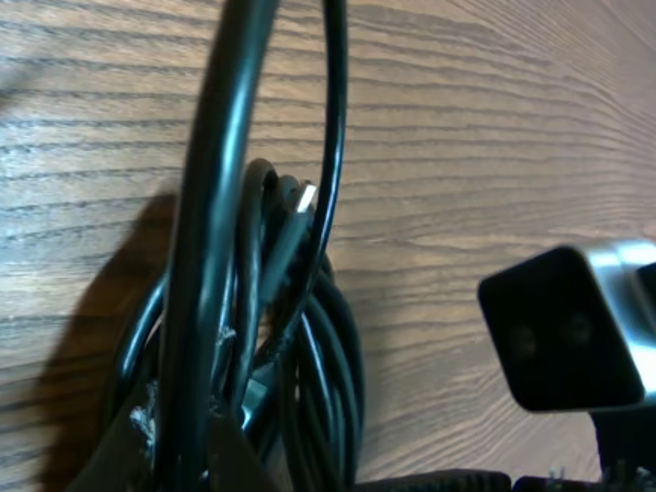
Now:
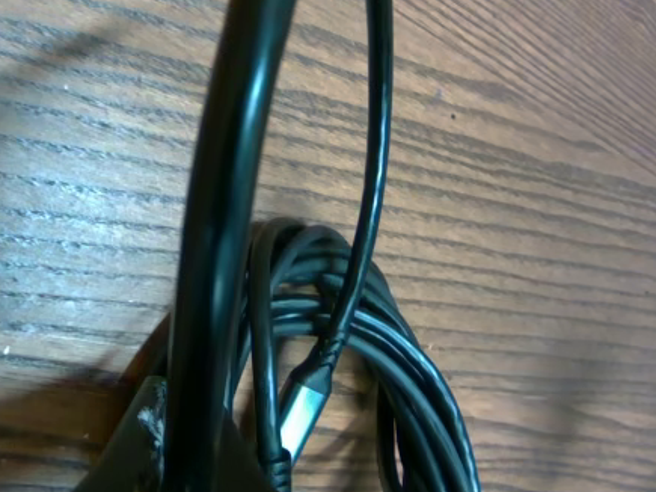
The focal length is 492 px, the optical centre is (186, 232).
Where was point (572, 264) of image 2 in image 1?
[396, 107]
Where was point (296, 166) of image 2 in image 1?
[54, 33]
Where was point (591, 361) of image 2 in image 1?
[425, 196]
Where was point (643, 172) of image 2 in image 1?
[453, 9]
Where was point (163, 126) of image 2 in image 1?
out of view
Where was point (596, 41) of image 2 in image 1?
out of view
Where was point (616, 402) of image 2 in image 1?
[450, 230]
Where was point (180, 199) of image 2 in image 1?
out of view
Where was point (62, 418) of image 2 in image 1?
out of view
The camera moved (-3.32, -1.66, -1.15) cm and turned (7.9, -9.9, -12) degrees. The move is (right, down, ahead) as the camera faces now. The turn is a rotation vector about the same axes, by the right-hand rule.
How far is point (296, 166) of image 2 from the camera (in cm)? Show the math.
Same point in image 1: (54, 33)
Lens distortion: small
Corrected for the turn = (54, 33) rotated by (-7.9, 9.9, 12) degrees = (179, 99)
Disparity in x = 179 − 296 = -117 px
Pixels from centre = 179 − 186 = -7 px
Depth = (focal length × move right − pixels from centre × move ahead) / disparity = (492 × (-3.32) − (-7) × (-1.15)) / (-117) = (-1633.44 − 8.05) / (-117) = -1641.49 / (-117) = 14.0 cm
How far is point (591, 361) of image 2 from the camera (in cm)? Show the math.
Same point in image 1: (425, 196)
Lens distortion: too large to triangulate
Depth ≈ 21.4 cm
